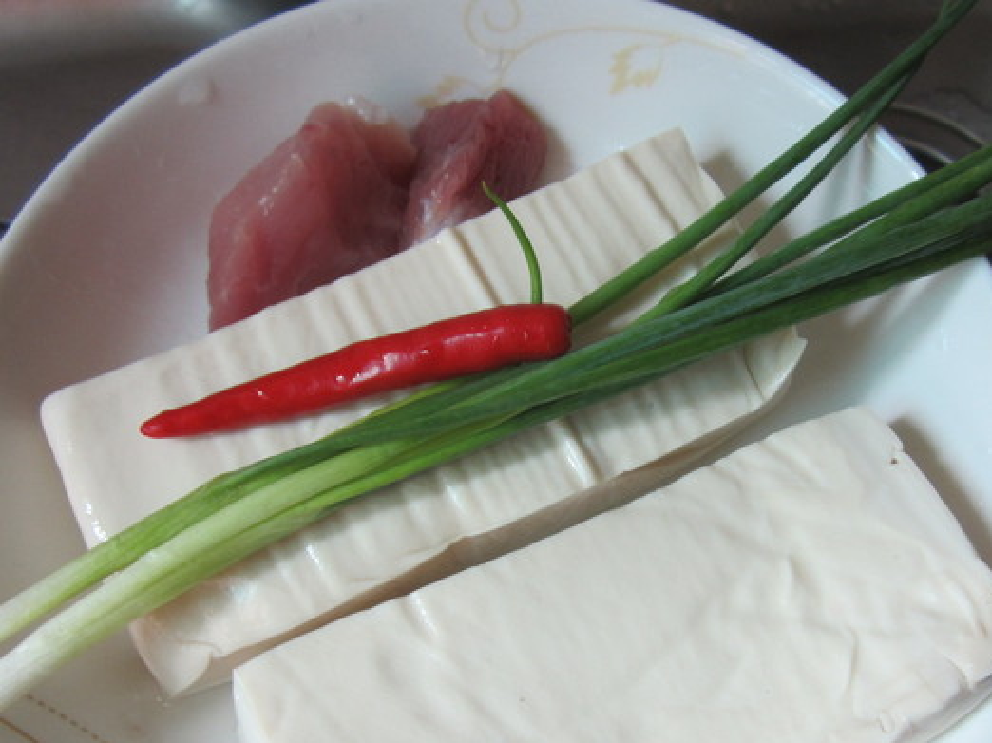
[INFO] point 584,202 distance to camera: 359 mm
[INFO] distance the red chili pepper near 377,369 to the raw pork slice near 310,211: 45 mm
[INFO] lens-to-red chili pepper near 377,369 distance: 334 mm
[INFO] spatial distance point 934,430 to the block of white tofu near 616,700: 88 mm
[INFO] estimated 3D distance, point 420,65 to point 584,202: 46 mm
